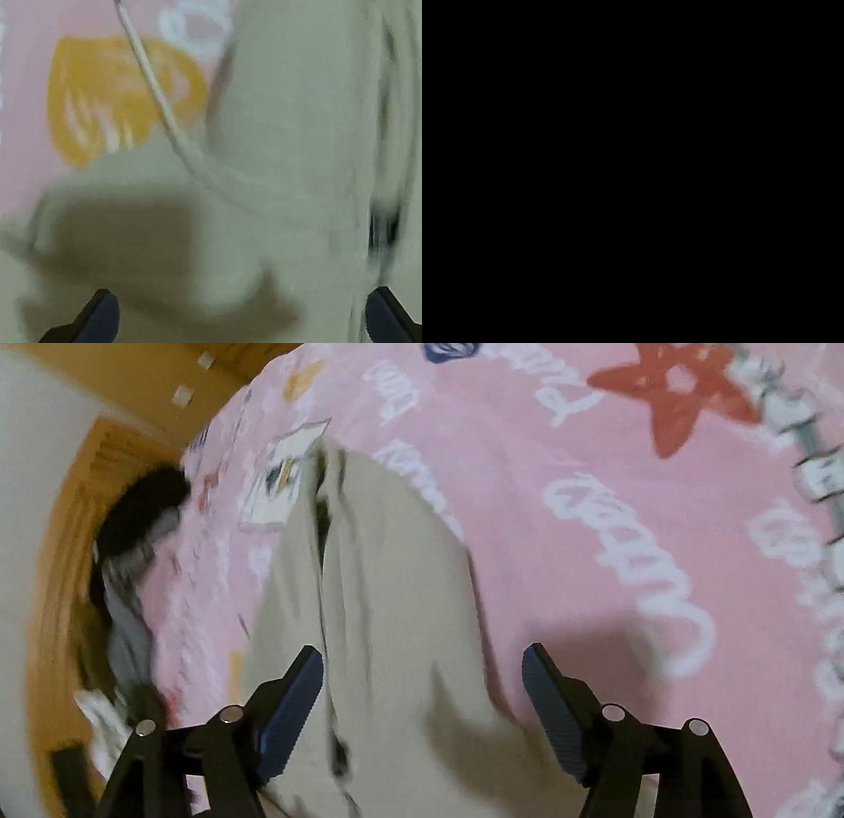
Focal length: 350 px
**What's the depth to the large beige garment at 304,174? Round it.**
21 cm

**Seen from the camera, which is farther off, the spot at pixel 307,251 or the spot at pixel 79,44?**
the spot at pixel 79,44

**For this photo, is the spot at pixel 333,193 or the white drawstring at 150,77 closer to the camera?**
the spot at pixel 333,193

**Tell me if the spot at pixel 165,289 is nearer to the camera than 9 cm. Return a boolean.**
false

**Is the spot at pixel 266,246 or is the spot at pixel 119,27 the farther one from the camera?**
the spot at pixel 119,27

